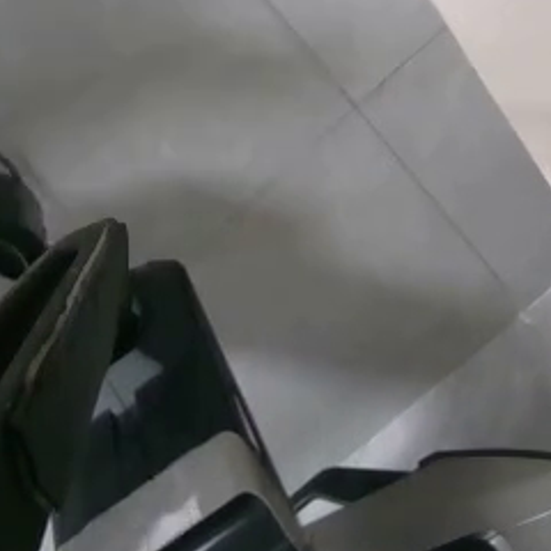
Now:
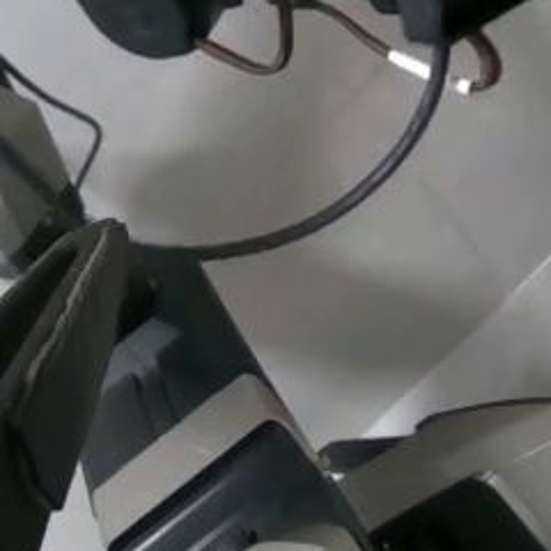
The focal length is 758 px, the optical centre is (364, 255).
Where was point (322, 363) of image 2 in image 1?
[332, 382]
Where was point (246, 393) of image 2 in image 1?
[225, 456]
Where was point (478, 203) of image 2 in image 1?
[515, 232]
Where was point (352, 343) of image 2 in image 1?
[366, 364]
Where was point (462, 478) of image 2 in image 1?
[463, 535]
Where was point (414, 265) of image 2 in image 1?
[438, 291]
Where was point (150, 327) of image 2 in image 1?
[132, 359]
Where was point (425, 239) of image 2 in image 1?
[452, 267]
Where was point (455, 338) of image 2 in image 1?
[479, 365]
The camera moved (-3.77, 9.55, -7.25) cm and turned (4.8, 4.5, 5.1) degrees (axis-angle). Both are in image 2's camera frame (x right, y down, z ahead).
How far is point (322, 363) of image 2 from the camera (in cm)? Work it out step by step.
Same point in image 1: (332, 382)
Lens distortion: small
Without the rotation = (332, 382) rotated by (-4.8, -4.5, -5.1) degrees = (286, 454)
Disparity in y = 454 - 363 = 91 px
Pixels from centre = 454 - 255 = 199 px
Depth = (focal length * move down - pixels from centre * move ahead) / disparity = (758 * 9.55 - 199 * (-7.25)) / 91 = (7238.9 - (-1442.75)) / 91 = 8681.65 / 91 = 95.4 cm
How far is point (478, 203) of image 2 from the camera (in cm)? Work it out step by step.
Same point in image 1: (515, 232)
Lens distortion: small
Without the rotation = (515, 232) rotated by (-4.8, -4.5, -5.1) degrees = (454, 285)
Disparity in y = 285 - 203 = 82 px
Pixels from centre = 285 - 255 = 30 px
Depth = (focal length * move down - pixels from centre * move ahead) / disparity = (758 * 9.55 - 30 * (-7.25)) / 82 = (7238.9 - (-217.5)) / 82 = 7456.4 / 82 = 90.9 cm
